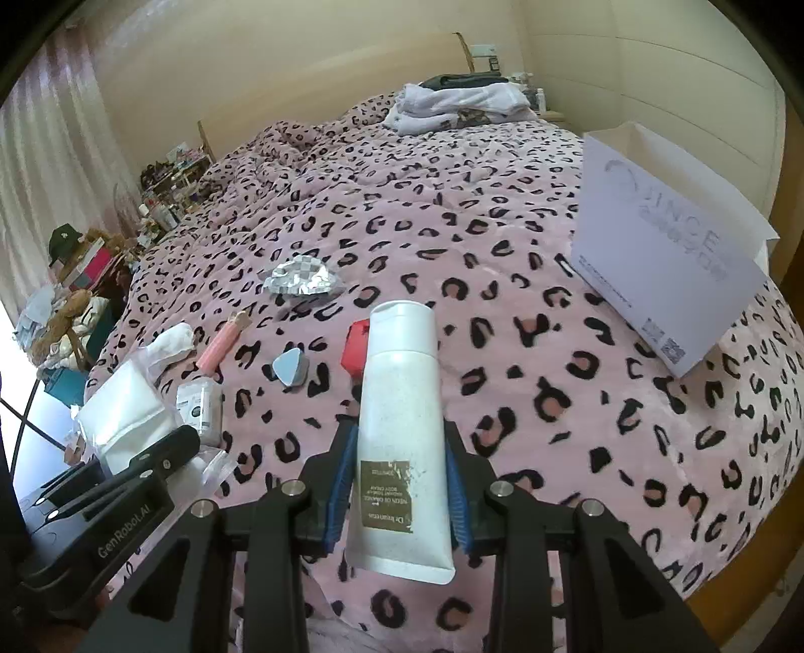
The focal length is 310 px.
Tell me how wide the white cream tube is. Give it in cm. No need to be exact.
~3 centimetres
